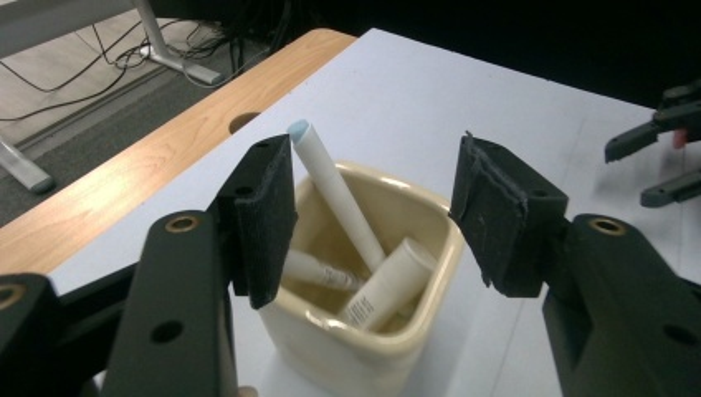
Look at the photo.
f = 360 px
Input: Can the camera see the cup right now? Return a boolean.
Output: True
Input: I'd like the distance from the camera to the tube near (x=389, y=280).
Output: 0.171 m.
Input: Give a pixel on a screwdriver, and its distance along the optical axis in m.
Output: This photo doesn't show any screwdriver.
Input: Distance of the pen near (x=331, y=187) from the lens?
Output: 0.165 m.
